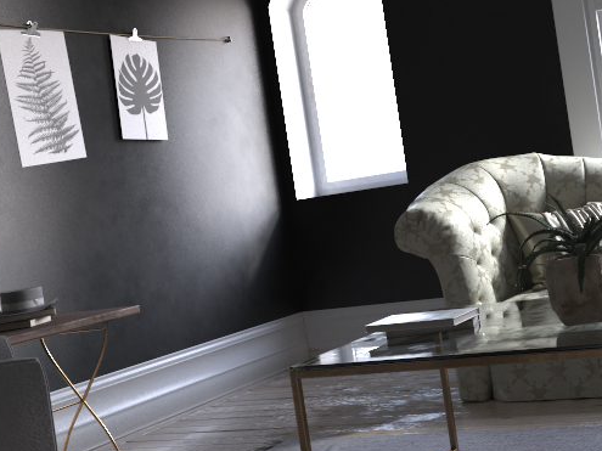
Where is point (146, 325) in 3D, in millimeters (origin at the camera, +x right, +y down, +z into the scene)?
(-827, 537, 5906)

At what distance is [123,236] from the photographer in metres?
5.83

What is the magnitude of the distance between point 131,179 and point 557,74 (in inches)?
101

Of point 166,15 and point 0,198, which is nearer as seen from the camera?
point 0,198

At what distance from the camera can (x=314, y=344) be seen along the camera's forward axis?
7265mm

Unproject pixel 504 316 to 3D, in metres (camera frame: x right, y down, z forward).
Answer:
(0.67, 0.30, 3.50)

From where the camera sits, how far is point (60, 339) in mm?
5332

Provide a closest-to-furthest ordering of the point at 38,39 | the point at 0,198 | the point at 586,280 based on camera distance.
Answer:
the point at 586,280
the point at 0,198
the point at 38,39

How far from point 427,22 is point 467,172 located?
1.54 m

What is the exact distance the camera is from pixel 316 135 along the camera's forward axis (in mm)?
7500

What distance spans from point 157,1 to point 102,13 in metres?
0.53

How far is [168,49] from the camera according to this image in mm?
6383

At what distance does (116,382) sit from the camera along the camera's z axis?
221 inches

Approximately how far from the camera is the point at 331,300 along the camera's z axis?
284 inches

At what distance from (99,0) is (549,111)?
266 cm

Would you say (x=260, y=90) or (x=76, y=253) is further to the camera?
(x=260, y=90)

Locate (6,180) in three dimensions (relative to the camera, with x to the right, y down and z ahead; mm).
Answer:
(-1365, -211, 5154)

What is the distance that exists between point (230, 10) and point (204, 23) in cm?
33

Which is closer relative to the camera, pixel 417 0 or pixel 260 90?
pixel 417 0

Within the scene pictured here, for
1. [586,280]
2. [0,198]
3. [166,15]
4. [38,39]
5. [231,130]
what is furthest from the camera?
[231,130]

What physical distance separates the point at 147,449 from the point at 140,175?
159cm

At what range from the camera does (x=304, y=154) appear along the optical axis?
745 cm

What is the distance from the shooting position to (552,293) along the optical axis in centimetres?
309
